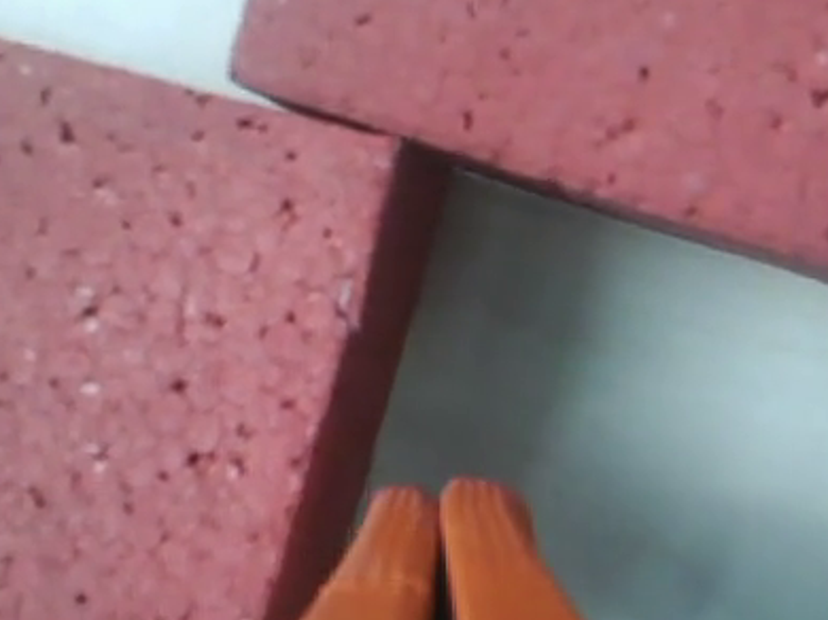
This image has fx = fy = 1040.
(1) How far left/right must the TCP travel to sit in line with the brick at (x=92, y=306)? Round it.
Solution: Left 4 centimeters.
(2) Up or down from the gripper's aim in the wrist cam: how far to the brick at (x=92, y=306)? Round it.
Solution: Up 3 centimeters.
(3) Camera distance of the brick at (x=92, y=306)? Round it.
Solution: ~12 centimeters.
